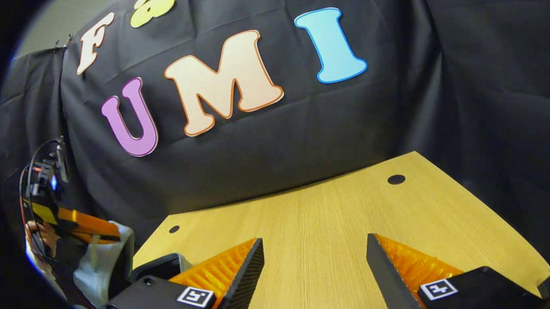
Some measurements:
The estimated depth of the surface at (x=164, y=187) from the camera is 811 mm.
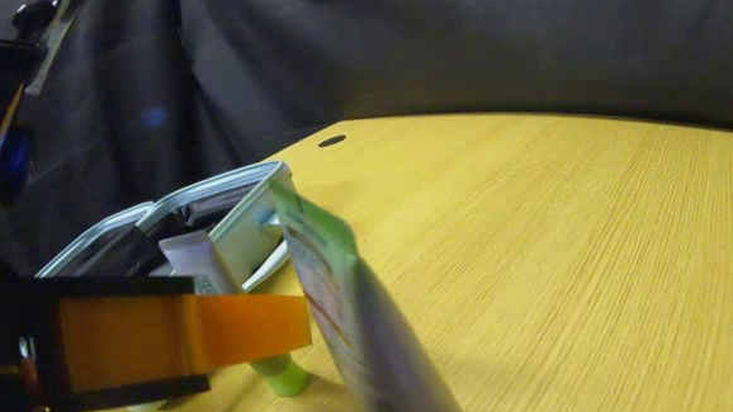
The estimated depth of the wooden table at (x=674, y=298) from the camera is 192 mm.
